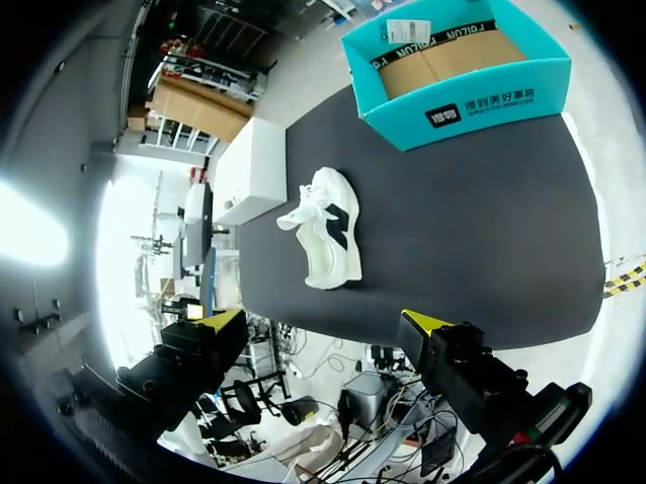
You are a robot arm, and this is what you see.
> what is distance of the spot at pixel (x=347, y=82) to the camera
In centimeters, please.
Depth: 155.9 cm.
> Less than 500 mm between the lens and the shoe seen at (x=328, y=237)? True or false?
true
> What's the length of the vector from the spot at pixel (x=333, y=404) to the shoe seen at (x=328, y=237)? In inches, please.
About 69.1 in apart.
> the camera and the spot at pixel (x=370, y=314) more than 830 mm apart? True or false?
false
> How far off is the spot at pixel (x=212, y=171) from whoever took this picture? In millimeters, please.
About 4377 mm.
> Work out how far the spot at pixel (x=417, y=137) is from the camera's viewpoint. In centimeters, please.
34.6 cm or so.
